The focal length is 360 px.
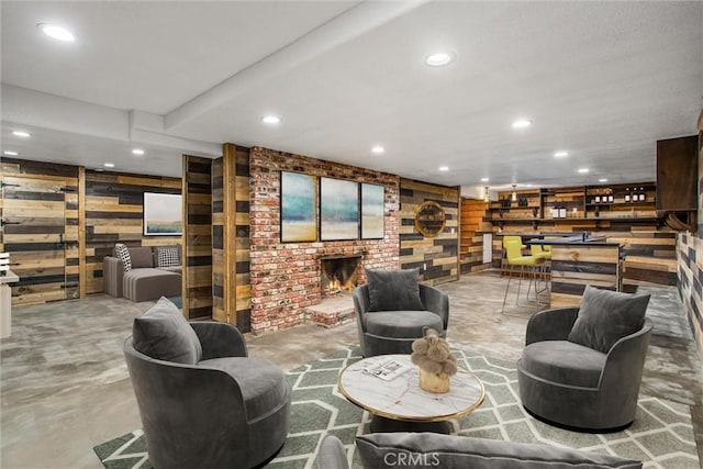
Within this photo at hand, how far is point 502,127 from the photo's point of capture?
12.3ft

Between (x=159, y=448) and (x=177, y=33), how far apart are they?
2295 millimetres

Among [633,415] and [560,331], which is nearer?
[633,415]

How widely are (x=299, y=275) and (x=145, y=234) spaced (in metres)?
4.19

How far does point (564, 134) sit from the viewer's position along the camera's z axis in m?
4.00

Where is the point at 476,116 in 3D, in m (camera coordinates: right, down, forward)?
(1.16, -1.09, 3.38)

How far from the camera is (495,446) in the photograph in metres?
0.76

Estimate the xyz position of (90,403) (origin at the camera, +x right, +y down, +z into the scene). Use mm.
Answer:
(-1917, 1243, 2680)

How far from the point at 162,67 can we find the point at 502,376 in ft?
11.9

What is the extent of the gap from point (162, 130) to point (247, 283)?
6.43ft

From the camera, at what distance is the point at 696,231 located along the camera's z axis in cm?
394

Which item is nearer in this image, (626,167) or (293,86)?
(293,86)

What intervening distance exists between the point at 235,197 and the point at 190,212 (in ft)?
2.88

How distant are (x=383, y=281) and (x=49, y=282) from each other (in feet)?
18.9

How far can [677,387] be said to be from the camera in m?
2.94

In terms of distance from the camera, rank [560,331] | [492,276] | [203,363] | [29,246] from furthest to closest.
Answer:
[492,276] → [29,246] → [560,331] → [203,363]

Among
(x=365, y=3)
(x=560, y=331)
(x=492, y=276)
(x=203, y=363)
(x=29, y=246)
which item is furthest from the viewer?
(x=492, y=276)

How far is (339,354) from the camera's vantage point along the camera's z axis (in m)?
3.69

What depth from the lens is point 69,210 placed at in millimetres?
6215

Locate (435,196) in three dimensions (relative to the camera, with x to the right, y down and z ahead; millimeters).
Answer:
(1907, -872, 8273)

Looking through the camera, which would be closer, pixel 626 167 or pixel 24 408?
pixel 24 408

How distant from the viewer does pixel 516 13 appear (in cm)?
175

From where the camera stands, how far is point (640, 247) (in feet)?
27.7
